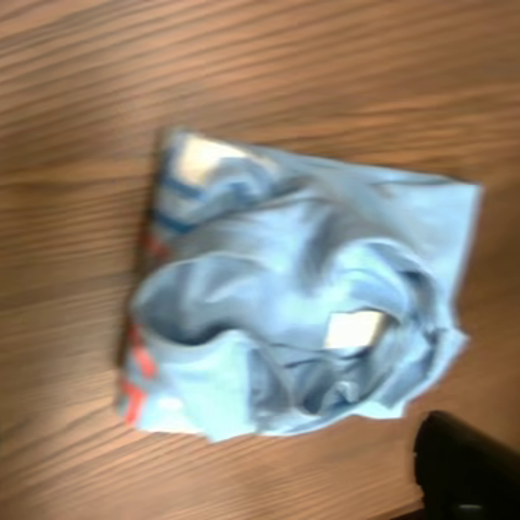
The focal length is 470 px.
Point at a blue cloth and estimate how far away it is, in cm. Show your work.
Location: (296, 239)
Edges: (278, 433), (325, 159)
Span in pixels = sqrt((325 - 278)^2 + (433 - 159)^2) = 278 px
Real span ≈ 17.3 cm
Distance from the camera = focal length * real span / span in pixels = 470 * 17.3 / 278 = 29.2 cm
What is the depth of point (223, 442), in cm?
36.7
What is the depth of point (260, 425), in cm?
28.3
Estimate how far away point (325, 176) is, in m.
0.294
